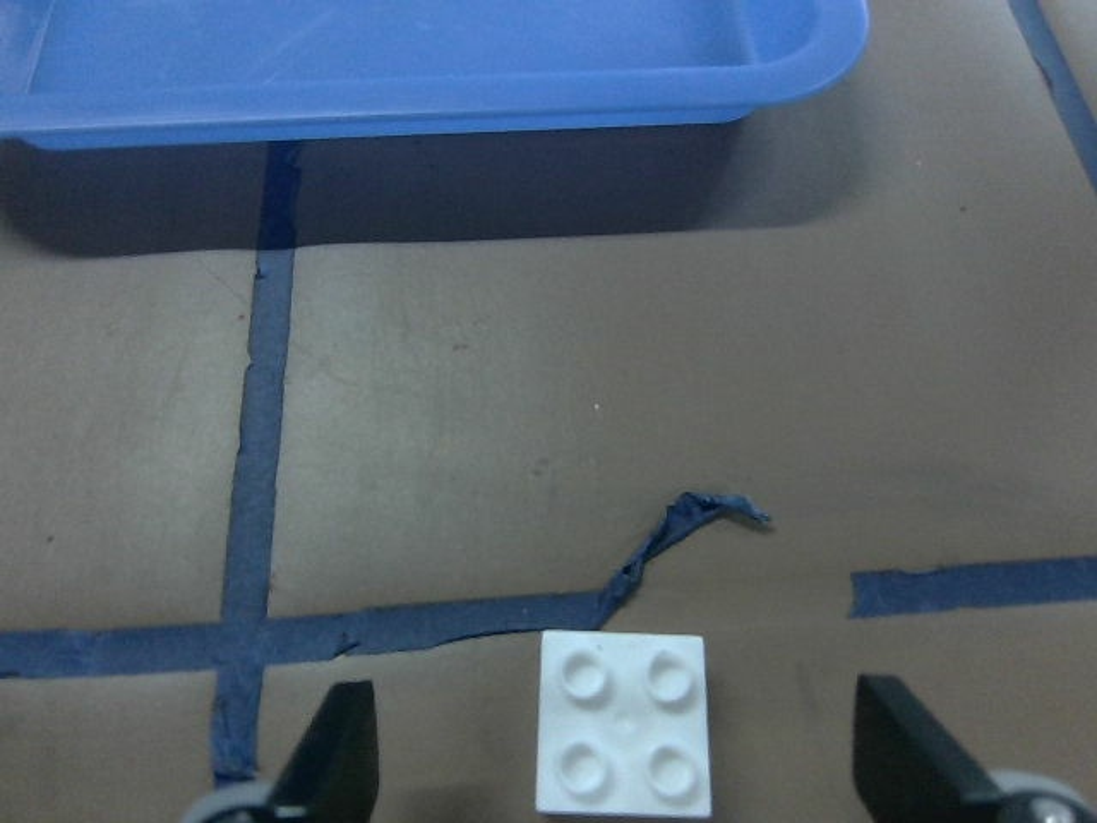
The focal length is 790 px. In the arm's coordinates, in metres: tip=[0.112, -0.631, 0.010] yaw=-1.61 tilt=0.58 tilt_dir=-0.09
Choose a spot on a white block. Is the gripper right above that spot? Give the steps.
White block: pixel (623, 727)
Spot straight below the gripper: (612, 704)
Error right in the image ~ 0.001 m
Error up in the image ~ -0.006 m
Image right, in the arm's axes = (cos(yaw), sin(yaw)) = (cos(-1.61), sin(-1.61)) = (-0.039, -0.999)
Image up, in the arm's axes = (-sin(yaw), cos(yaw)) = (0.999, -0.039)
Move = error right * image right + error up * image up = 0.001 * (-0.039, -0.999) + (-0.006) * (0.999, -0.039) = (-0.006, -0.001) m
Goal = tip + move = (0.112, -0.631) + (-0.006, -0.001) = (0.106, -0.632) m
Distance to move = sqrt((-0.006)**2 + (-0.001)**2) = 0.006 m
Lined up (within 0.02 m)? 0.006 < 0.02, so yes
